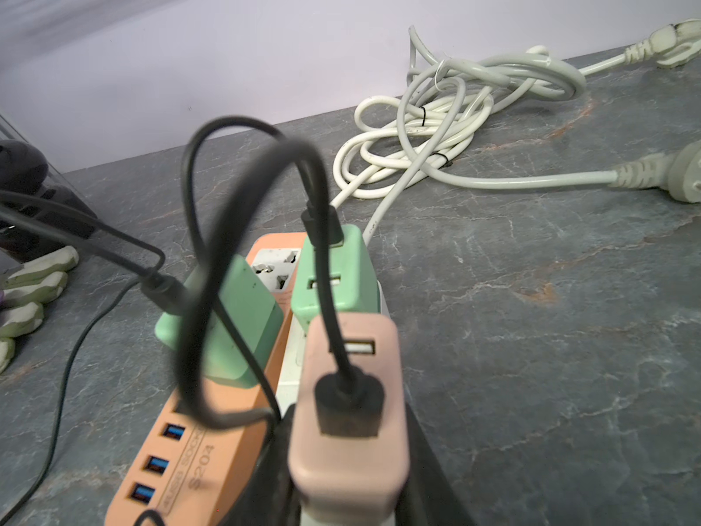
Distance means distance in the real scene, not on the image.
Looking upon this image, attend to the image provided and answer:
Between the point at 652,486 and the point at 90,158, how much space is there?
2.701ft

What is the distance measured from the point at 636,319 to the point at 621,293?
14 mm

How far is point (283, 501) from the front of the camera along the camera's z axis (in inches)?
2.49

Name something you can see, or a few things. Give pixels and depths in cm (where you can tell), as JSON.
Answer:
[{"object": "black USB plug", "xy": [348, 406]}, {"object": "white power strip", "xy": [289, 364], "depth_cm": 13.7}, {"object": "green adapter", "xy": [239, 319]}, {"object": "pink adapter", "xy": [348, 455]}]

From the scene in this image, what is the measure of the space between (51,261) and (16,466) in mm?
206

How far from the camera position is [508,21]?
1.134 ft

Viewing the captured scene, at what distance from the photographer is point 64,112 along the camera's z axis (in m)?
0.511

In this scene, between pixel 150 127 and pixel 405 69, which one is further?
pixel 150 127

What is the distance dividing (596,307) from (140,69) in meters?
0.623

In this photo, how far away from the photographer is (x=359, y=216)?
24.5 centimetres

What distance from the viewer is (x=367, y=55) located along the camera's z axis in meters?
0.390

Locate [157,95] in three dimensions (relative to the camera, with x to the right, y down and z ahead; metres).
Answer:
(-0.319, -0.258, 0.472)

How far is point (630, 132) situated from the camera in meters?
0.230

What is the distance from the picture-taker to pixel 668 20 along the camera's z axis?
32.7 centimetres

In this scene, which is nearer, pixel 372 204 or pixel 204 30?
pixel 372 204

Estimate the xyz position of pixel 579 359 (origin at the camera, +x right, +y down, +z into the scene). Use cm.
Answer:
(10.6, 4.1, 14.1)

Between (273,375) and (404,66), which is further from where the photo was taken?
(404,66)

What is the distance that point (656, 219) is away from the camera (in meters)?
0.176
